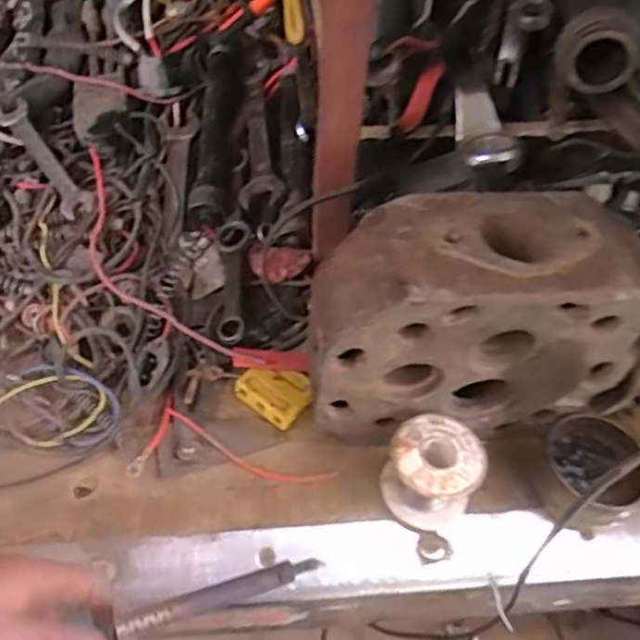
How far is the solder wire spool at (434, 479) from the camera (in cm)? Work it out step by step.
Edge pixels: (432, 413), (432, 531)
Actual span ≈ 7.4 cm
Apparent span = 531 - 413 = 118 px
Focal length ≈ 670 px
Distance = focal length · actual span / apparent span = 670 · 7.4 / 118 = 42.0 cm
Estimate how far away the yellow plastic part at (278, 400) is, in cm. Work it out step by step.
Edge pixels: (235, 395), (312, 395)
Actual span ≈ 5.4 cm
Apparent span = 312 - 235 = 77 px
Distance = focal length · actual span / apparent span = 670 · 5.4 / 77 = 47.0 cm
